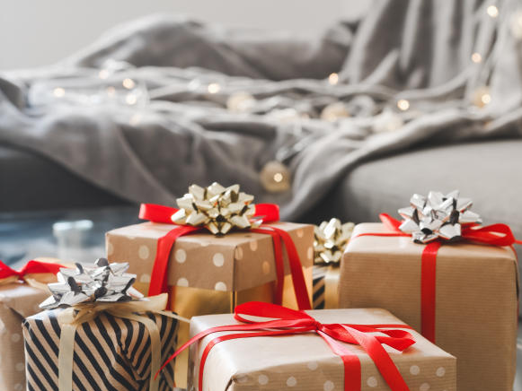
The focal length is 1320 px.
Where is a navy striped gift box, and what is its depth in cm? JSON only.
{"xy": [99, 369], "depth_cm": 117.5}
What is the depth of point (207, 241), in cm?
124.4
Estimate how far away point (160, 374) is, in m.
1.229
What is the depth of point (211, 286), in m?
1.242
